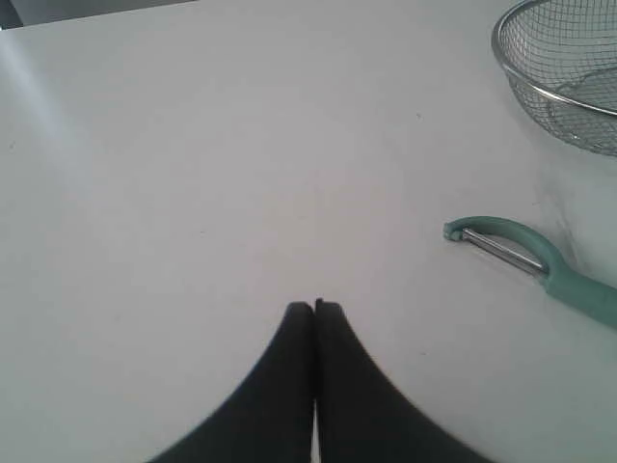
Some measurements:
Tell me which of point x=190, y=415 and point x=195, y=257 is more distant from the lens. point x=195, y=257
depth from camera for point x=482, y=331 244 mm
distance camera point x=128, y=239 319 mm
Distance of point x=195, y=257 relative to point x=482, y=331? 173 mm
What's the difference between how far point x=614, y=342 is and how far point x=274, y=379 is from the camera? 153 mm
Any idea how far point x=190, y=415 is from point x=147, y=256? 115 mm
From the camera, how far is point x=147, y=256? 306 mm
